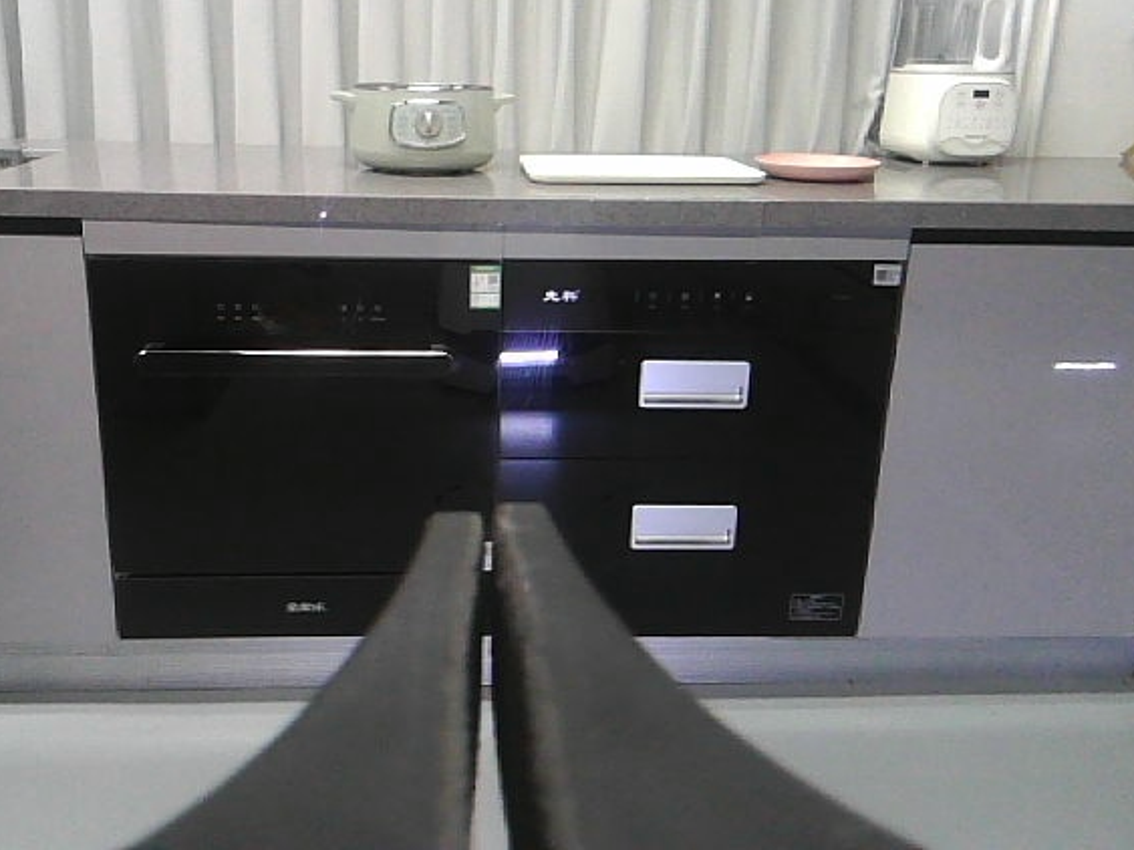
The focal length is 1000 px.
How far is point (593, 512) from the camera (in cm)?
156.0
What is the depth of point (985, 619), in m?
1.639
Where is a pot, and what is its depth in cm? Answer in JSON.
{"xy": [421, 125], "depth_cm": 155.0}
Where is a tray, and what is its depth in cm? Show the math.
Position in the image: (641, 172)
Endpoints: (522, 170), (762, 170)
Span in pixels = 762 - 522 = 240 px
Physical span ≈ 38.5 cm
Depth = focal length × physical span / span in pixels = 1000 × 38.5 / 240 = 160.4 cm
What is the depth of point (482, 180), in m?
1.555
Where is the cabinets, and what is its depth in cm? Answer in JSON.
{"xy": [1008, 428], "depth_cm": 149.0}
